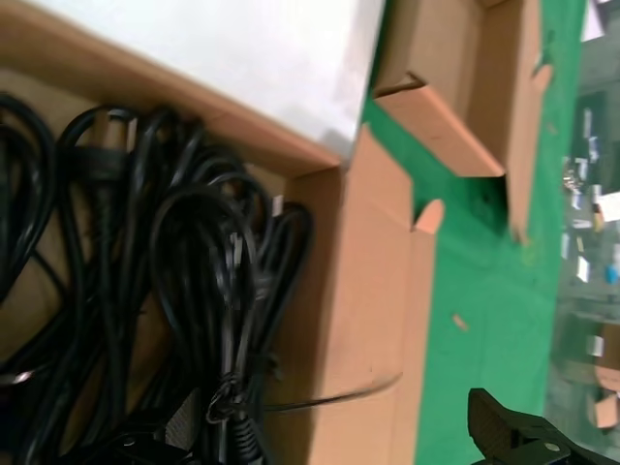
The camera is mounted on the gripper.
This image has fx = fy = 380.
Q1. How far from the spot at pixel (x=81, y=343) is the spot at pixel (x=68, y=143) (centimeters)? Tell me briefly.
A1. About 9.1 cm apart.

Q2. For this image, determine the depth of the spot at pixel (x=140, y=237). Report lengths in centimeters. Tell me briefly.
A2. About 17.5 cm from the camera.

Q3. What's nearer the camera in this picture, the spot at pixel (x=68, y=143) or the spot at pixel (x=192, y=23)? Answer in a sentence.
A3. It's the spot at pixel (x=68, y=143).

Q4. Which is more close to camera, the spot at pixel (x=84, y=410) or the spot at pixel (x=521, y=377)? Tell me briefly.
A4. the spot at pixel (x=84, y=410)

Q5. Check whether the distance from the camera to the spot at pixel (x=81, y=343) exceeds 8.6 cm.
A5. Yes

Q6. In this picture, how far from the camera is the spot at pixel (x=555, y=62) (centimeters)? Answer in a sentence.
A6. I'd estimate 68.4 cm.

